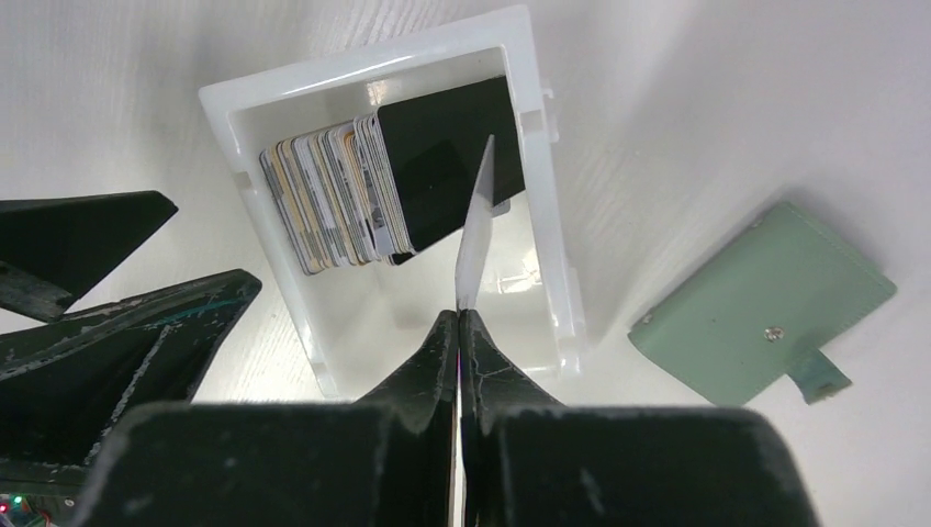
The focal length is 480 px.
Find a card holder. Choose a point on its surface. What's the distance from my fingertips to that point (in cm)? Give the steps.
Where the fingertips would meet: pixel (458, 318), depth ≈ 15.0 cm
Card holder: pixel (789, 286), depth ≈ 23.3 cm
Ahead = object depth − fingertip depth = 23.3 − 15.0 = 8.3 cm
Right of the fingertips ≈ 16.3 cm
Down from the fingertips ≈ -0.6 cm
Distance = √(ahead² + right² + down²) = √(8.3² + 16.3² + (-0.6)²) = 18.3 cm
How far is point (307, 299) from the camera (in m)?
0.205
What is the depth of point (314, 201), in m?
0.185
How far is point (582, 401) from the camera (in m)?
0.302
